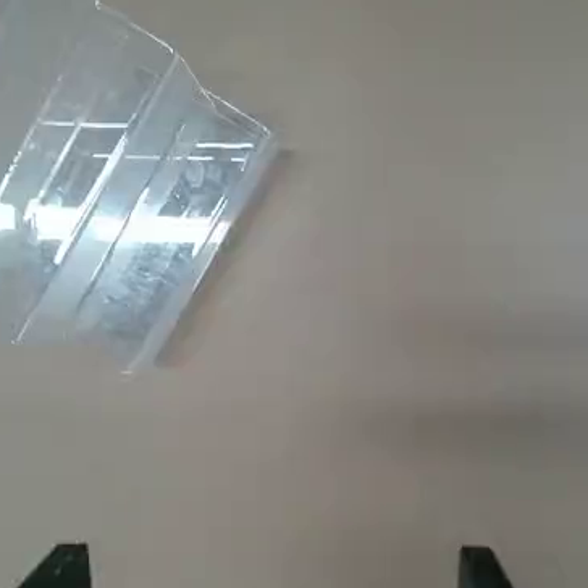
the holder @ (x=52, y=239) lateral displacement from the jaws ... 188 mm to the left.
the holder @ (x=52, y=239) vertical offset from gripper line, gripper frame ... 95 mm up.
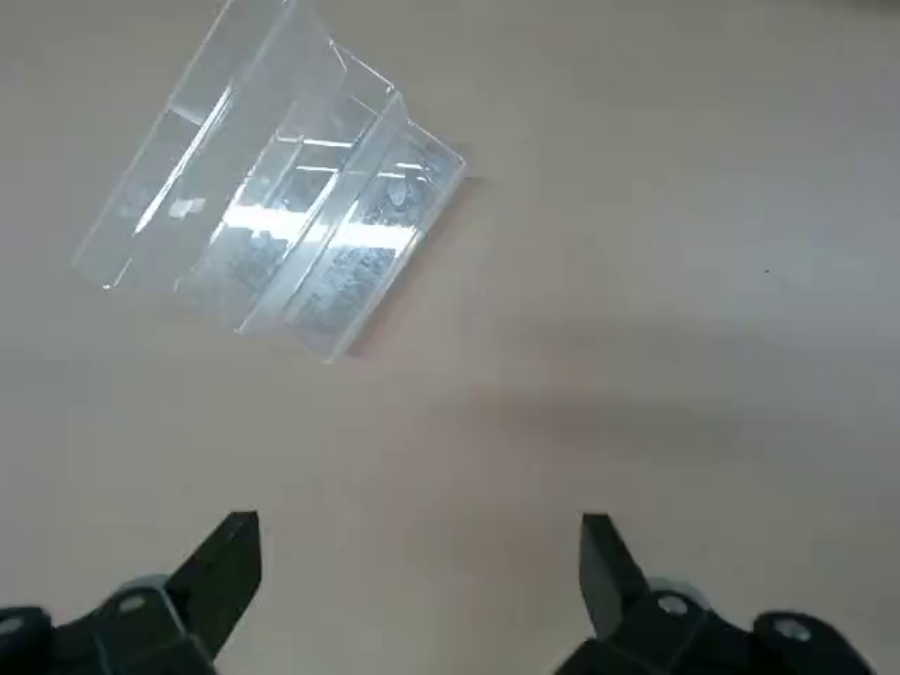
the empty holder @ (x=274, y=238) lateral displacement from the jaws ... 148 mm to the left.
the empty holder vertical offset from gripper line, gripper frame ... 102 mm up.
